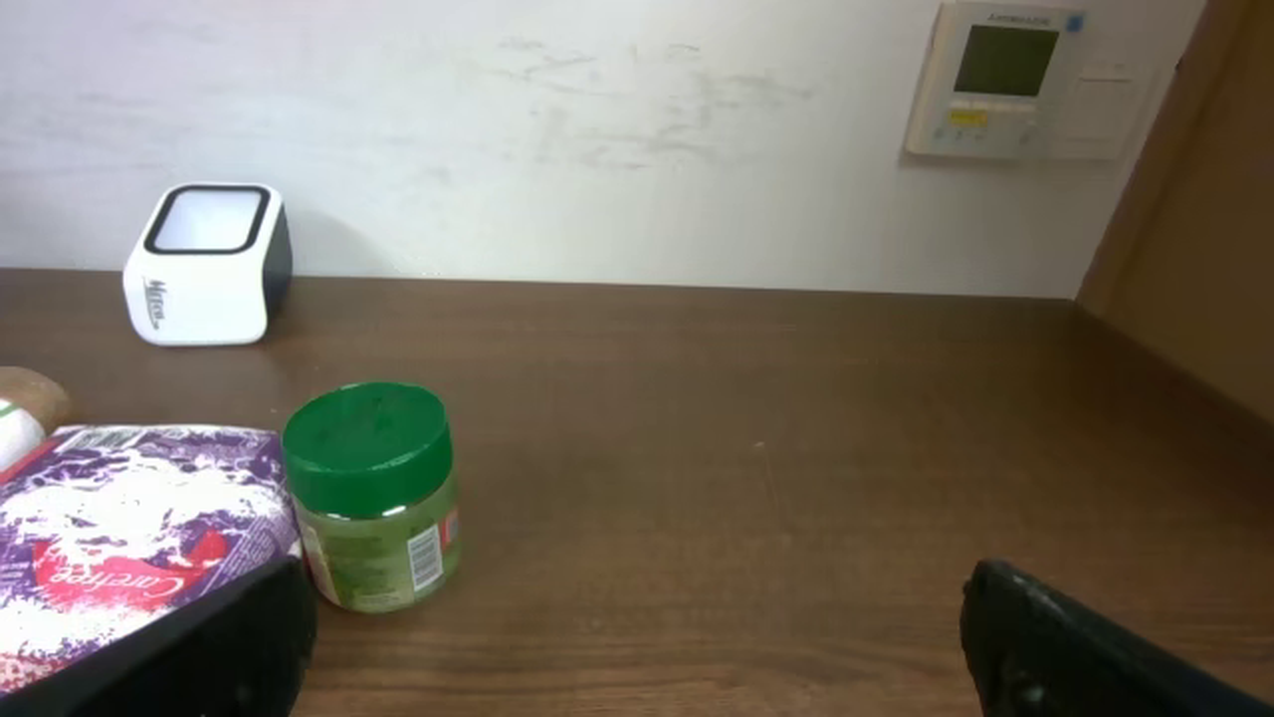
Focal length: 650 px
Q: How long is the green-capped jar, as best you can tell (inches)?
A: 3.9
Q: The purple-and-white packet at (x=144, y=506) and the green-capped jar at (x=369, y=435): distance (inches)?
A: 3.5
